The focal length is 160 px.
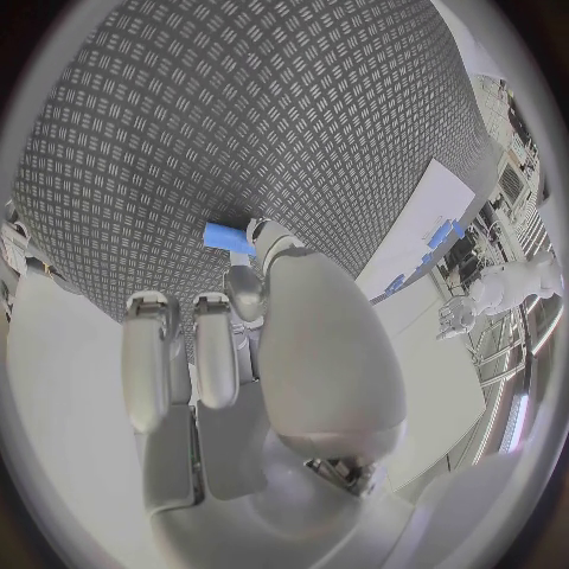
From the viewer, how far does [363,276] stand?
0.308 m

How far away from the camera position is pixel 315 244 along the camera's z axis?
0.178 m

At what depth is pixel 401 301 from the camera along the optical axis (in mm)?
1085

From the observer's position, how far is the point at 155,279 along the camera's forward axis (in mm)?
124

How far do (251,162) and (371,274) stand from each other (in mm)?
316

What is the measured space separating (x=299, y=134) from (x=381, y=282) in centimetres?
40.4

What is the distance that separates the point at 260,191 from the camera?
0.108 meters

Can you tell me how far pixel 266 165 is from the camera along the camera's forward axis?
3.70 inches

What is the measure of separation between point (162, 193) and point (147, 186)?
1.1cm

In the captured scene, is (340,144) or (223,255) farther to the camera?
(223,255)

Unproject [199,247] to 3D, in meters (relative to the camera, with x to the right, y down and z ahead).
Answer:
(-0.066, -0.025, 0.123)

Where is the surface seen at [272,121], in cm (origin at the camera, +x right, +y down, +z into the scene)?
(-0.4, -7.5, 7.4)

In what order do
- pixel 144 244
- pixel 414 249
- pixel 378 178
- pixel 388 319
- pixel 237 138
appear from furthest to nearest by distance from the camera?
pixel 388 319 > pixel 414 249 > pixel 378 178 > pixel 144 244 > pixel 237 138

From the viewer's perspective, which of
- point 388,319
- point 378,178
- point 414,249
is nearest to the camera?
point 378,178

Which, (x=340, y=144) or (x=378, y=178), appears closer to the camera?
(x=340, y=144)

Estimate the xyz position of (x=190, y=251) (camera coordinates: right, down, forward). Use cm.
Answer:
(-7.5, -2.2, 12.1)

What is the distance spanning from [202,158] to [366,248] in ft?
0.771

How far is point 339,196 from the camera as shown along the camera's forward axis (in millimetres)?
133

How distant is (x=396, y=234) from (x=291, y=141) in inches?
8.81

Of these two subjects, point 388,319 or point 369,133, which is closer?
point 369,133

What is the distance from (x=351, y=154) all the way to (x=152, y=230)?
158mm

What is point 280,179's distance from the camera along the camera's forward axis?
0.106 meters

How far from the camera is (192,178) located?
0.270 feet
